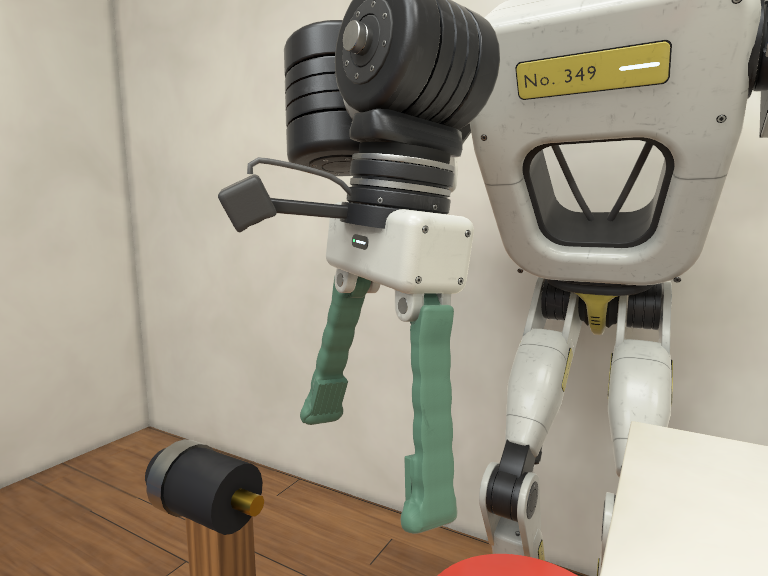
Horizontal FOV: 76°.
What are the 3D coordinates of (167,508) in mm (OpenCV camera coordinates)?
(-175, 178, 398)

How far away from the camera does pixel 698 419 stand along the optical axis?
1207mm

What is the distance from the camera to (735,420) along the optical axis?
116.9 centimetres

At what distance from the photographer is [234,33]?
177.3 centimetres

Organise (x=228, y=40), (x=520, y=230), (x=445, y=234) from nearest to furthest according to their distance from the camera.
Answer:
(x=445, y=234), (x=520, y=230), (x=228, y=40)

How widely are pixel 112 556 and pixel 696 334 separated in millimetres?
1746

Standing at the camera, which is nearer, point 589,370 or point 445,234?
point 445,234

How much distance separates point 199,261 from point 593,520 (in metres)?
1.68

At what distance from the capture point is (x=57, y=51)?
1915 millimetres

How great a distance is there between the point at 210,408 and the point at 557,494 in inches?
56.89

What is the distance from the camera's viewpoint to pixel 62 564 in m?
1.46

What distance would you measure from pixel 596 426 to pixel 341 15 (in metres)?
1.43

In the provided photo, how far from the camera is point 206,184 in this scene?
1.95 m

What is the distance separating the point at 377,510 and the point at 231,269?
1.05 m

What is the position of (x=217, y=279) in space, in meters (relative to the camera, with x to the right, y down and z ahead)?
(-0.675, -0.034, 2.000)

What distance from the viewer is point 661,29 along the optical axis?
26.17 inches

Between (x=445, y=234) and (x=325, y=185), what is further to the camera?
(x=325, y=185)

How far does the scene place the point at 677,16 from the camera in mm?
649

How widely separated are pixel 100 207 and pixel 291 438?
1272 millimetres

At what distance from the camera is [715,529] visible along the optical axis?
1.282ft

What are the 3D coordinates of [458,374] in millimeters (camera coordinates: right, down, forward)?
(229, 266, 1517)

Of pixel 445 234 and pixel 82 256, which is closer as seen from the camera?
pixel 445 234

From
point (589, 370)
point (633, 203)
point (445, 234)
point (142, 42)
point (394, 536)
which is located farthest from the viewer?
point (142, 42)
